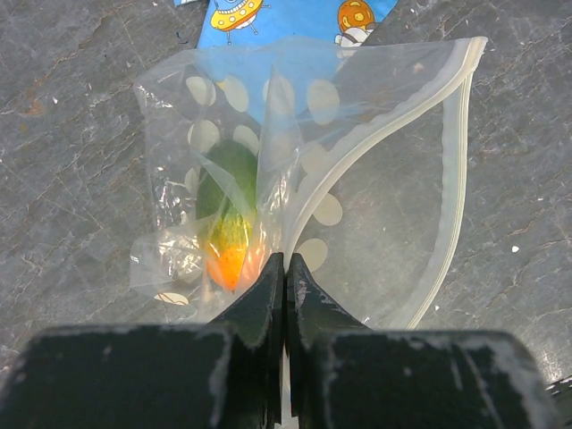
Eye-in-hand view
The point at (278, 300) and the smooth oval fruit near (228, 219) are 8.8 inches apart.
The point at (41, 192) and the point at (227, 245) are 6.9 inches apart.
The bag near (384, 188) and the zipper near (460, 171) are 3.0 inches apart.
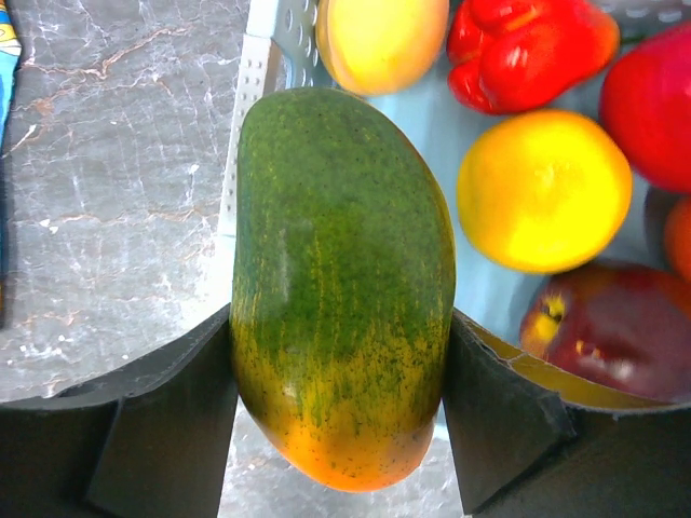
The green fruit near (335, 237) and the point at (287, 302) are 0.7 inches apart.
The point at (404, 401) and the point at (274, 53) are 5.4 inches apart.
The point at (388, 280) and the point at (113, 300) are 9.6 inches apart.
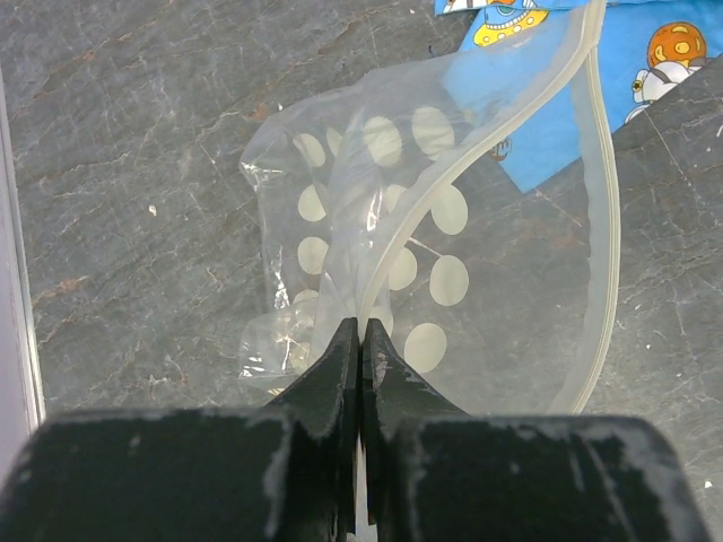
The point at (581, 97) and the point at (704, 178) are 3.7 inches apart.
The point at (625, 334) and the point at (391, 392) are 10.7 inches apart.
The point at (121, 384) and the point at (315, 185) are 9.9 inches apart.
